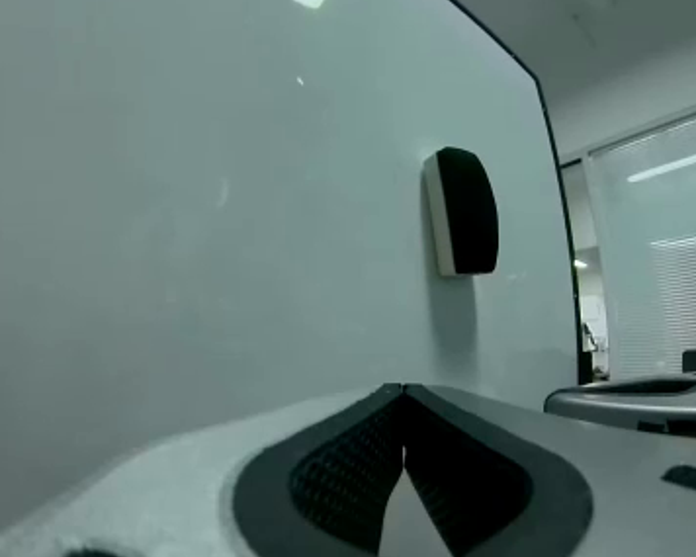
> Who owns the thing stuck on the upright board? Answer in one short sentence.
The photo doesn't show who owns it, so I can't tell.
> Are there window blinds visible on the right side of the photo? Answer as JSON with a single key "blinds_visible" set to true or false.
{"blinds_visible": true}
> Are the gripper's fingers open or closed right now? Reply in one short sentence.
The gripper looks closed, with its finger tips touching.
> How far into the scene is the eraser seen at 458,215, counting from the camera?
8.7 inches
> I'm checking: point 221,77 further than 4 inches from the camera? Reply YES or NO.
YES
